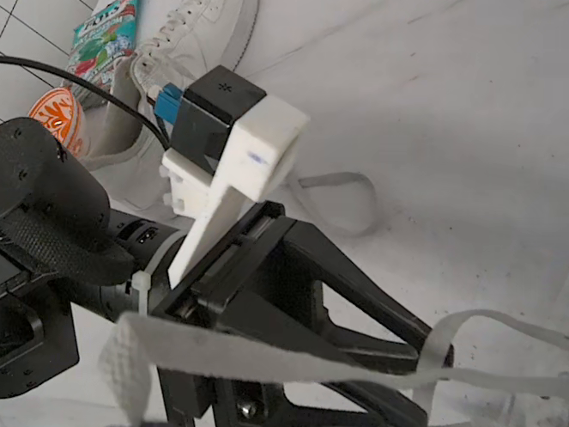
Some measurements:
the surface at (377,167) z distance from camera (inches)	19.3
straight-line distance the surface at (377,167) to the surface at (384,131) (inches)	1.1
the surface at (567,420) z distance from camera (inches)	11.8
estimated depth of the surface at (516,208) (inches)	17.0
3D distance between the surface at (516,208) and the surface at (348,110) (inches)	6.0
additional distance the surface at (384,131) beyond the surface at (555,232) (inches)	3.2
